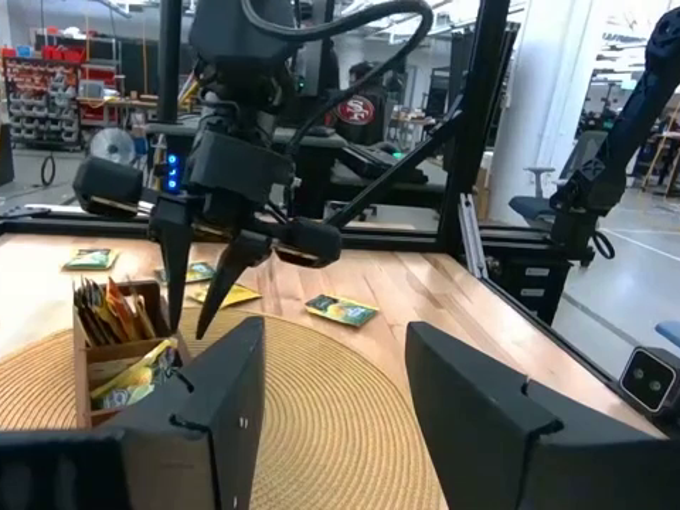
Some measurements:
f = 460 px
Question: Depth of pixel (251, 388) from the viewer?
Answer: Roughly 8.3cm

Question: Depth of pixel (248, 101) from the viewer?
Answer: Roughly 28.6cm

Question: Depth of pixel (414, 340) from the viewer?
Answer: Roughly 10.2cm

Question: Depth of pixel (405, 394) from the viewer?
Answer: Roughly 38.0cm

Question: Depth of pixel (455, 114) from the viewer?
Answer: Roughly 72.0cm

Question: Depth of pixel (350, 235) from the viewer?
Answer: Roughly 74.3cm

